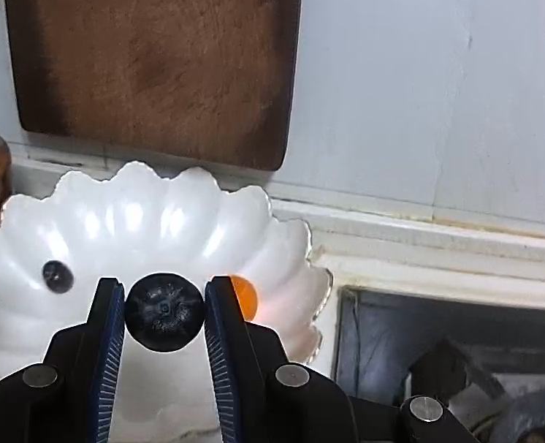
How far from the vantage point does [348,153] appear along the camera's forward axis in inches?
16.05

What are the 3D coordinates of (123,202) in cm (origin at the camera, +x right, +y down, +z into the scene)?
(-14.1, -1.7, 41.3)

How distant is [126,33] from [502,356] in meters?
0.391

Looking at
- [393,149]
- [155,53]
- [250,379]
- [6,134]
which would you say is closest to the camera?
[250,379]

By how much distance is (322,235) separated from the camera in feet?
1.466

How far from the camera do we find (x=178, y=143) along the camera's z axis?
384 mm

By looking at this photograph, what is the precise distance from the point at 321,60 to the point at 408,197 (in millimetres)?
156

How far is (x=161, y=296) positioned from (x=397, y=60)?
0.309 m

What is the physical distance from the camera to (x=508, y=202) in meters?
0.413

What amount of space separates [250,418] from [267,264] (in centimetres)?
31.1

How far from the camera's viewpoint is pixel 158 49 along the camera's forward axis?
338 mm

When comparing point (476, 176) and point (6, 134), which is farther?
point (6, 134)

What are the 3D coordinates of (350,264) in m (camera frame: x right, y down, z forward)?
(0.078, 0.043, 0.441)

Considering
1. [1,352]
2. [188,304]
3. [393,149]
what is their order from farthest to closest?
[393,149]
[1,352]
[188,304]

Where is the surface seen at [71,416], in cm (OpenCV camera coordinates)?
(-3.4, 3.6, 7.0)

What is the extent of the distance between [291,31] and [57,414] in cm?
30.7

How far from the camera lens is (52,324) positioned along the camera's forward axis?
1.075ft

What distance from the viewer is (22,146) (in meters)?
0.455

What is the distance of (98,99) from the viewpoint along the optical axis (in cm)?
37.1

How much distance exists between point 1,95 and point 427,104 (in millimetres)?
436

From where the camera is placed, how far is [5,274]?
327 mm

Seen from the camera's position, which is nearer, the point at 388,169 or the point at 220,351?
the point at 220,351

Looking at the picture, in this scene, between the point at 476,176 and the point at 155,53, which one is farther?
the point at 476,176
